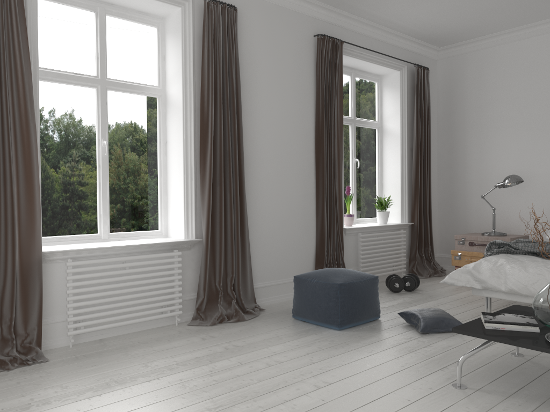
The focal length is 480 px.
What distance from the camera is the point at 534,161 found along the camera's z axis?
5653 mm

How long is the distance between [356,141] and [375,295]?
2.66 metres

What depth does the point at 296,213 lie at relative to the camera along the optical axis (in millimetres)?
4814

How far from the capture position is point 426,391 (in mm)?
2480

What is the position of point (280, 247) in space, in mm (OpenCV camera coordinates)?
(55, 403, 4670)

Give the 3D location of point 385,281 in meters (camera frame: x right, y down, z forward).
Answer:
(1.32, 0.91, 5.68)

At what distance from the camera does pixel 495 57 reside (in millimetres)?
5971

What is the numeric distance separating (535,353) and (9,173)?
3528 millimetres

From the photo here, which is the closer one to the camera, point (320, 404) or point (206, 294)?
point (320, 404)

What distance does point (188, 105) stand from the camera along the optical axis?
13.1ft

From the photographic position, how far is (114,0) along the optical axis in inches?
150

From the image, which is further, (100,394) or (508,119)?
(508,119)

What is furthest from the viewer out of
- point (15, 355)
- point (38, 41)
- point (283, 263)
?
point (283, 263)

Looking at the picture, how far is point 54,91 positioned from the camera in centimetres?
361

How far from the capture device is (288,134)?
15.5 feet

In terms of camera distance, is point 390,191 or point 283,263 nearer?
point 283,263

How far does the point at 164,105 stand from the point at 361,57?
2.52m

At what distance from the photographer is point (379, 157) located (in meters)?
6.26

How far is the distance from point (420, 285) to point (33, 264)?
402 cm

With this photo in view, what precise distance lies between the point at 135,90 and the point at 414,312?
290 cm

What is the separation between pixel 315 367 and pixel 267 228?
6.21ft

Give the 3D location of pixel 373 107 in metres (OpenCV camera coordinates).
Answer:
(1.29, -1.29, 6.22)

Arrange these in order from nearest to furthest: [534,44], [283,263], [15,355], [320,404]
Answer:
1. [320,404]
2. [15,355]
3. [283,263]
4. [534,44]
